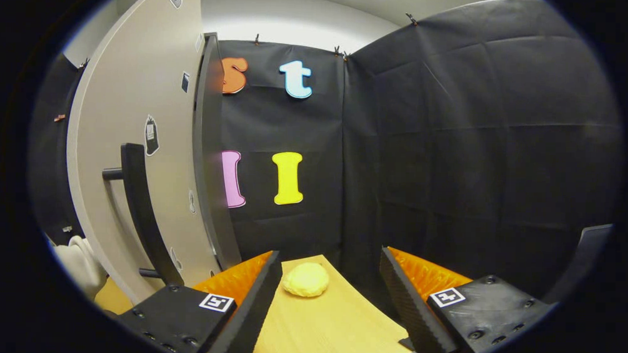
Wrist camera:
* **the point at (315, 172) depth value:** 121 cm.
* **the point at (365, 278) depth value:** 109 cm.
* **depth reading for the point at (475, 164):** 49 cm.
